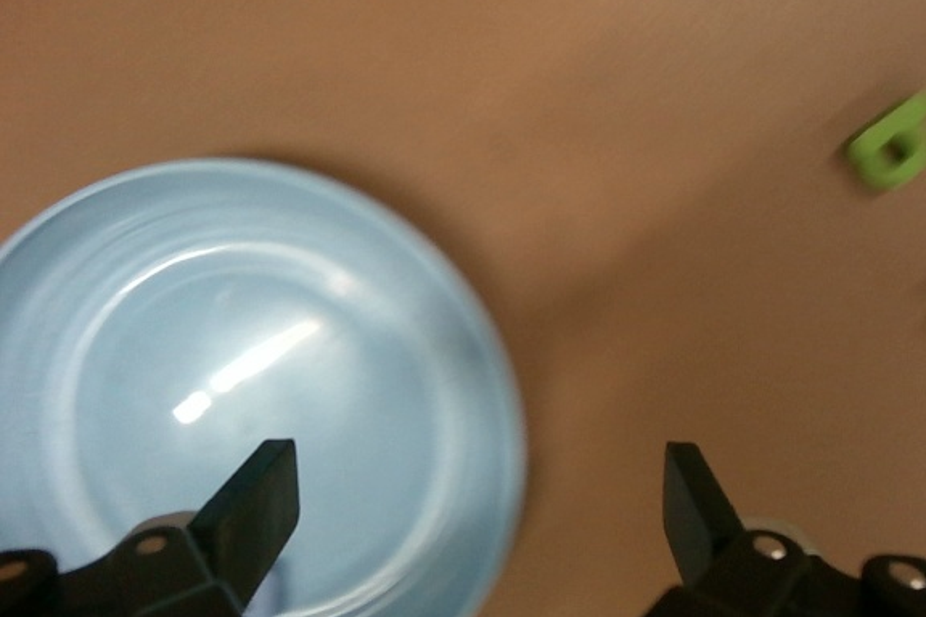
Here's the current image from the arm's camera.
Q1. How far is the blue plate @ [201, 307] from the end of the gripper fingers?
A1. 5 inches

